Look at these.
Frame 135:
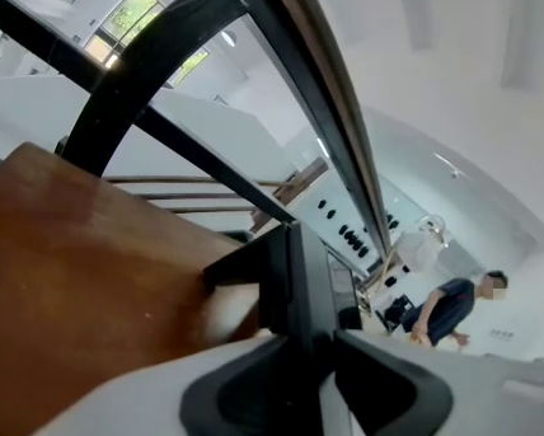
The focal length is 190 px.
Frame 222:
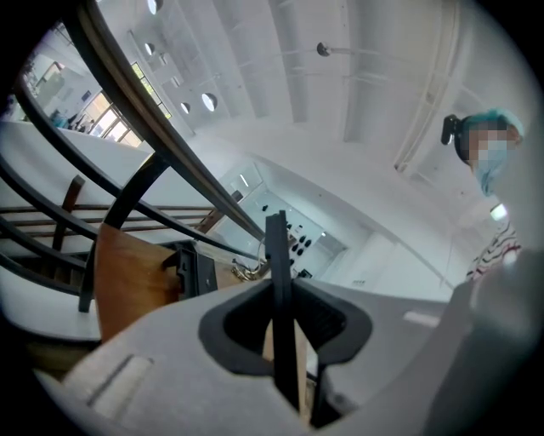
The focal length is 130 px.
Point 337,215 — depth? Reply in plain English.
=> The z-distance from the camera to point 337,215 is 12.2 feet.
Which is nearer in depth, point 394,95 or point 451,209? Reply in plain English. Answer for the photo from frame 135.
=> Between point 394,95 and point 451,209, the lens is nearest to point 394,95.
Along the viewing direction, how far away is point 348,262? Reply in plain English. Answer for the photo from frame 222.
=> The range from the camera to point 348,262 is 10.6 feet.
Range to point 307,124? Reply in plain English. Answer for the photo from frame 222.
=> The range from the camera to point 307,124 is 9.9 feet.
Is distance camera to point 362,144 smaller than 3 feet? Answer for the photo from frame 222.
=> No.
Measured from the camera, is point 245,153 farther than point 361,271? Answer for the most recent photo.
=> Yes.
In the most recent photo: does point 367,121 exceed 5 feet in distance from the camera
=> Yes.
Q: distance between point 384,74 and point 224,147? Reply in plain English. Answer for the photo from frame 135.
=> In the real scene, point 384,74 and point 224,147 are separated by 7.9 feet, point to point.
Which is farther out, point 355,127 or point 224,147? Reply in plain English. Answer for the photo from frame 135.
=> Checking point 355,127 against point 224,147, the farther from the camera turns out to be point 224,147.
